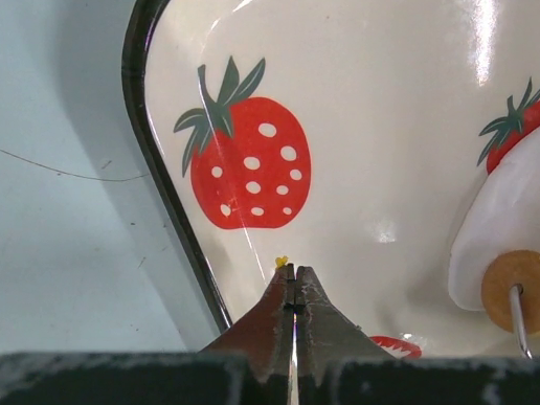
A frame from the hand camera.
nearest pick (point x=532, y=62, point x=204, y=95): Point x=204, y=95.
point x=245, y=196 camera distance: 0.163 metres.
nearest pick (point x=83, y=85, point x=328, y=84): Point x=83, y=85.
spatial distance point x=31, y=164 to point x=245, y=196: 0.067 metres.
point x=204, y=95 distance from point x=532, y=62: 0.135 metres.
